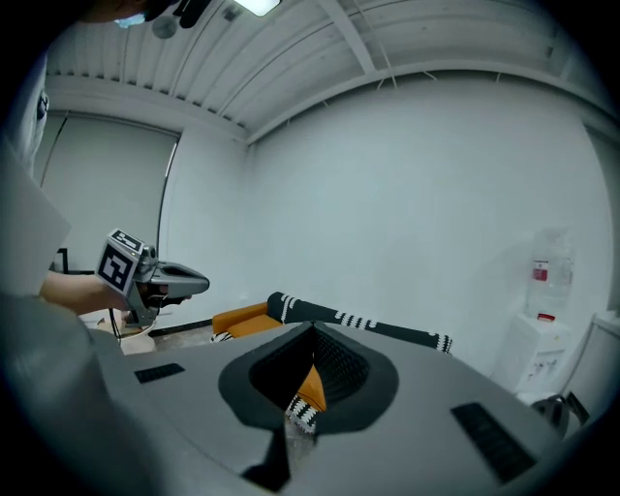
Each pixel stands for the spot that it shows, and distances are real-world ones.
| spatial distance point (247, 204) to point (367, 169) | 1.58 meters |
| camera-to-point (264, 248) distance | 1.60 meters |
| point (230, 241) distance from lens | 1.81 meters |
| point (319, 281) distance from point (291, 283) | 0.32 meters |
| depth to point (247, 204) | 1.86 meters |
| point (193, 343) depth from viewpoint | 1.15 meters |
